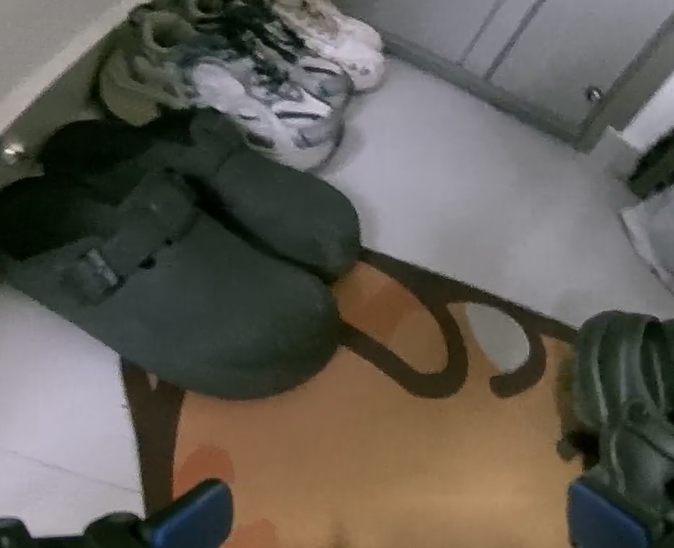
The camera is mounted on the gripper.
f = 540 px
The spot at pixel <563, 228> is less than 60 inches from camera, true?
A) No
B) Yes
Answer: B) Yes
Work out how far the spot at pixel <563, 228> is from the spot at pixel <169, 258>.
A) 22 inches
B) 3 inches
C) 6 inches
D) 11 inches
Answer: A) 22 inches
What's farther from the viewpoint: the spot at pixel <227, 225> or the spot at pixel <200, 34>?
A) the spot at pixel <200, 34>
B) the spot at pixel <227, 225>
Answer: A) the spot at pixel <200, 34>
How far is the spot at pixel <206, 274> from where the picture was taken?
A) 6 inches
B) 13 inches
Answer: B) 13 inches
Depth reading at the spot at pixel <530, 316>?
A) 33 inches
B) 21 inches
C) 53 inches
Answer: B) 21 inches
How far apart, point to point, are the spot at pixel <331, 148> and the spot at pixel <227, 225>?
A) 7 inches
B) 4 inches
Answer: A) 7 inches
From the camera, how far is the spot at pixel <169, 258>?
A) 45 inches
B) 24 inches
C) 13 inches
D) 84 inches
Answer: C) 13 inches
